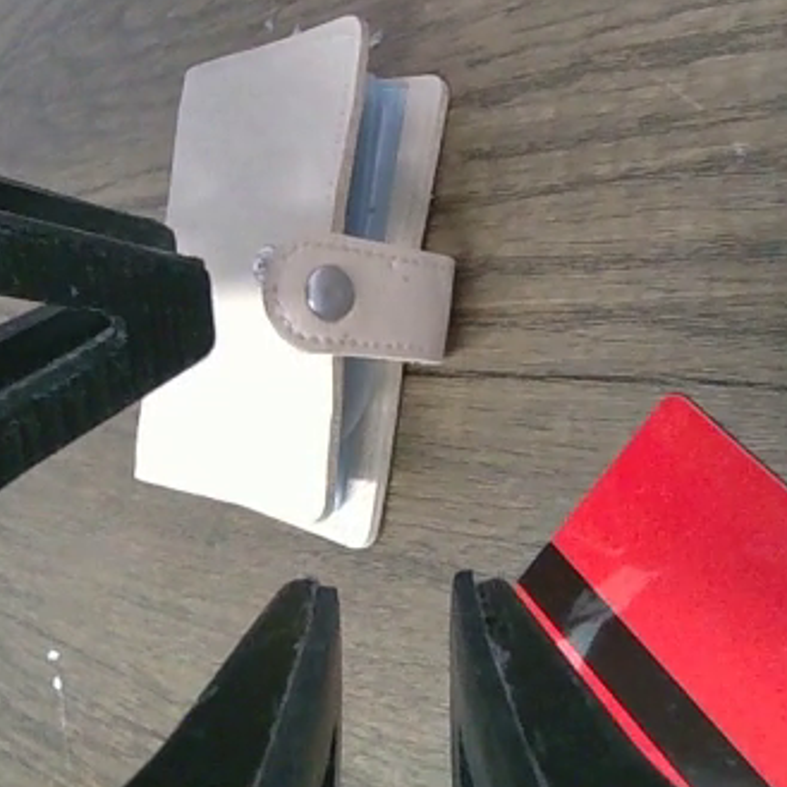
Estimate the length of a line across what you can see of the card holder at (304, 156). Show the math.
Actual size ≈ 10.5 cm
Edge pixels: (275, 517), (339, 19)
Apparent size = √((339 − 275)² + (517 − 19)²) = 502 px
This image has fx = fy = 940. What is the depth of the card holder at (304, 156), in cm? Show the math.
Depth = focal length × actual size ÷ apparent size = 940 × 10.5 ÷ 502 = 19.7 cm
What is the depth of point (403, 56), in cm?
21.6
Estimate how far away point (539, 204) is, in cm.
18.6
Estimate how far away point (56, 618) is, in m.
0.279
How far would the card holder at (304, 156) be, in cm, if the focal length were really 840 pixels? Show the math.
Depth = focal length × actual size ÷ apparent size = 840 × 10.5 ÷ 502 = 17.6 cm
